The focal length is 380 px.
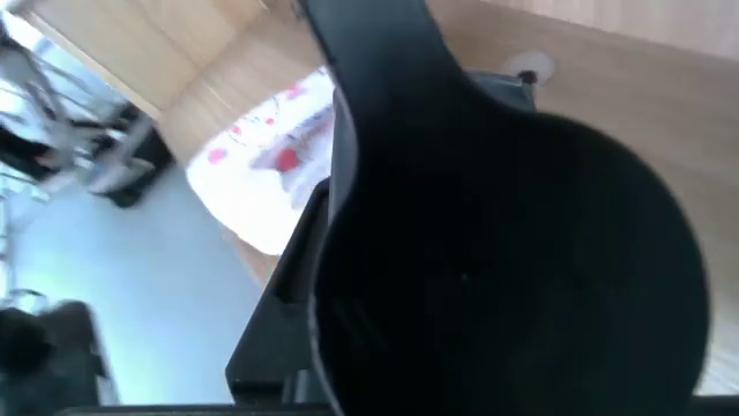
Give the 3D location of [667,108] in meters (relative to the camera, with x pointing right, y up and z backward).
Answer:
(0.298, 0.098, -0.375)

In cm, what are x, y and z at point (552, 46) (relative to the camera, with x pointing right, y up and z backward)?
(22.8, 19.9, -46.9)

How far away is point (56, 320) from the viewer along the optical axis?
55.3 centimetres

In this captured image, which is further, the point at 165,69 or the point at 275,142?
the point at 165,69

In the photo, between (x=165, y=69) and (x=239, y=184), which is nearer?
(x=239, y=184)

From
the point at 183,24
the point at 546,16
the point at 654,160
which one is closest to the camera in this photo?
the point at 654,160

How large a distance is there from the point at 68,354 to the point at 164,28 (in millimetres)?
567

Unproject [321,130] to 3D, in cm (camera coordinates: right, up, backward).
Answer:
(-6.7, 10.7, -53.2)

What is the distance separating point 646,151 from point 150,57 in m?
0.797

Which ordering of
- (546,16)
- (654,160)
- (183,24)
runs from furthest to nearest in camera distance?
(183,24) > (546,16) > (654,160)

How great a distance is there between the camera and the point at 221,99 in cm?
71.8

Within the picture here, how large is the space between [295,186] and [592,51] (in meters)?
0.394

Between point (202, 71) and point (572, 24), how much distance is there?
67.3 cm

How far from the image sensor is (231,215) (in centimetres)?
46.1

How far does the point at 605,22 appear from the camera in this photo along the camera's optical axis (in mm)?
397

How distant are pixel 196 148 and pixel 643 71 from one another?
65.9 cm

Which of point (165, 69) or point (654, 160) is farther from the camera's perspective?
point (165, 69)

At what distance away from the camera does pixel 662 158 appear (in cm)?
35.2

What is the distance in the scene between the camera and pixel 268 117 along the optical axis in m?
0.508

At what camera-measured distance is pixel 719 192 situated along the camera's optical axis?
320 millimetres

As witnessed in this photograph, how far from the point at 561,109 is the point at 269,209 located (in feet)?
1.195

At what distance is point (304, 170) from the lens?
20.30 inches

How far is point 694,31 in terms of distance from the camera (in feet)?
1.115
